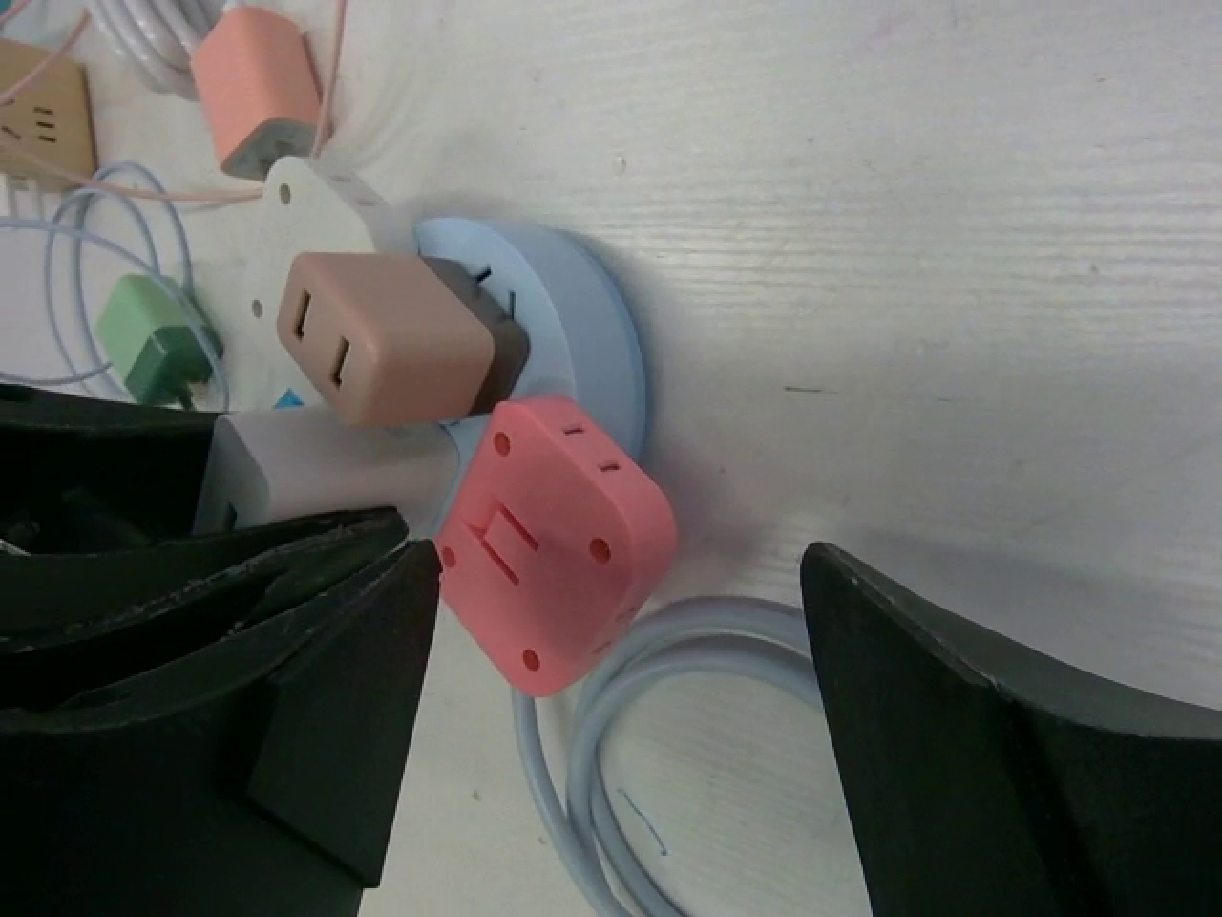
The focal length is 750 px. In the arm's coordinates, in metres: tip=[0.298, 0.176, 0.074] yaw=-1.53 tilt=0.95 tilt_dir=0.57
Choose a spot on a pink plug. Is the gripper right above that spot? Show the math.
Pink plug: pixel (558, 543)
Spot straight below the gripper: (654, 550)
Offset right in the image ≈ -0.024 m
Offset up in the image ≈ -0.001 m
Image right, in the arm's axes = (cos(yaw), sin(yaw)) = (cos(-1.53), sin(-1.53)) = (0.041, -0.999)
Image up, in the arm's axes = (-sin(yaw), cos(yaw)) = (0.999, 0.041)
Move = offset right × image right + offset up × image up = -0.024 × (0.041, -0.999) + (-0.001) × (0.999, 0.041) = (-0.002, 0.024) m
New position = tip + move = (0.298, 0.176) + (-0.002, 0.024) = (0.296, 0.200) m
Distance to move = √((-0.002)² + 0.024²) = 0.024 m
Lined up (within 0.02 m)? 0.024 ≥ 0.02, so no
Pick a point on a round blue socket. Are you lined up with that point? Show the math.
Round blue socket: pixel (541, 276)
Spot straight below the gripper: (654, 550)
Offset right in the image ≈ -0.042 m
Offset up in the image ≈ 0.062 m
Image right, in the arm's axes = (cos(yaw), sin(yaw)) = (cos(-1.53), sin(-1.53)) = (0.041, -0.999)
Image up, in the arm's axes = (-sin(yaw), cos(yaw)) = (0.999, 0.041)
Move = offset right × image right + offset up × image up = -0.042 × (0.041, -0.999) + 0.062 × (0.999, 0.041) = (0.060, 0.045) m
New position = tip + move = (0.298, 0.176) + (0.060, 0.045) = (0.358, 0.221) m
Distance to move = √(0.060² + 0.045²) = 0.075 m
Lined up (within 0.02 m)? 0.075 ≥ 0.02, so no
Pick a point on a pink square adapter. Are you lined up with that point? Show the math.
Pink square adapter: pixel (252, 71)
Spot straight below the gripper: (654, 550)
Offset right in the image ≈ -0.173 m
Offset up in the image ≈ 0.143 m
Image right, in the arm's axes = (cos(yaw), sin(yaw)) = (cos(-1.53), sin(-1.53)) = (0.041, -0.999)
Image up, in the arm's axes = (-sin(yaw), cos(yaw)) = (0.999, 0.041)
Move = offset right × image right + offset up × image up = -0.173 × (0.041, -0.999) + 0.143 × (0.999, 0.041) = (0.136, 0.179) m
New position = tip + move = (0.298, 0.176) + (0.136, 0.179) = (0.434, 0.355) m
Distance to move = √(0.136² + 0.179²) = 0.225 m
Lined up (within 0.02 m)? 0.225 ≥ 0.02, so no
